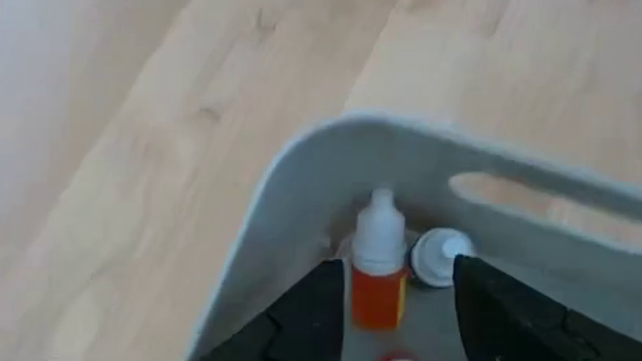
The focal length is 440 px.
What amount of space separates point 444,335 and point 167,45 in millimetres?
180

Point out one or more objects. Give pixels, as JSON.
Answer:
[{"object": "pale grey plastic tray", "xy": [273, 201]}]

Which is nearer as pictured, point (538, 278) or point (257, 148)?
point (538, 278)

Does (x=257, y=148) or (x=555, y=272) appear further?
(x=257, y=148)

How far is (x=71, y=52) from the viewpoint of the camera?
0.730 ft

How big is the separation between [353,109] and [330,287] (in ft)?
0.394

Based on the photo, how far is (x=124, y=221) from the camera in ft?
0.621

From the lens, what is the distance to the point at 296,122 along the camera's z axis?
7.67 inches

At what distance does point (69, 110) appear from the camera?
0.211 metres

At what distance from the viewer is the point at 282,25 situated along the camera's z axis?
0.213 metres

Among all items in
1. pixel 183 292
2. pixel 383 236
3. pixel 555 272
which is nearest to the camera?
pixel 383 236

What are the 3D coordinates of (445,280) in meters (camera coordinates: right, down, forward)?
(0.042, 0.034, 0.144)

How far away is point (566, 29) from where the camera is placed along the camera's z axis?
0.638 ft

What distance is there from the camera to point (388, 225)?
13.3 cm

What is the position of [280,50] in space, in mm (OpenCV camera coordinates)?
(-18, -60, 208)

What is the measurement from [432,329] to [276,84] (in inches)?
4.87

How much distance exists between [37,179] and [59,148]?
0.053 ft

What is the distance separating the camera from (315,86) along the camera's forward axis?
0.655 ft
